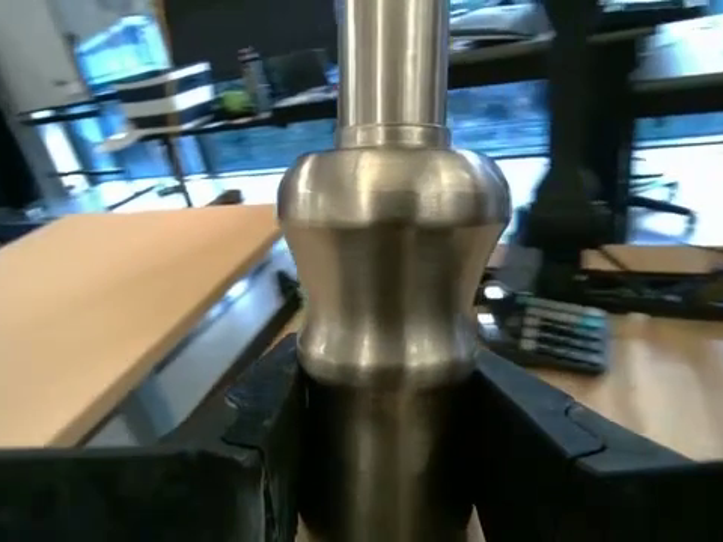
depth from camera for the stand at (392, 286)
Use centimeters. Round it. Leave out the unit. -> 8
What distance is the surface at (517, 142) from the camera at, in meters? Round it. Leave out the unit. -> 3.04
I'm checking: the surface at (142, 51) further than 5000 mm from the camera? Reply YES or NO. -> NO
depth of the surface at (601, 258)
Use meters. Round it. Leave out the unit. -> 0.70
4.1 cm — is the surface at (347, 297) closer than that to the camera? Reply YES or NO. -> NO
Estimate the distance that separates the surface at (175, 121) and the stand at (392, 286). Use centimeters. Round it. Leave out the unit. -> 207
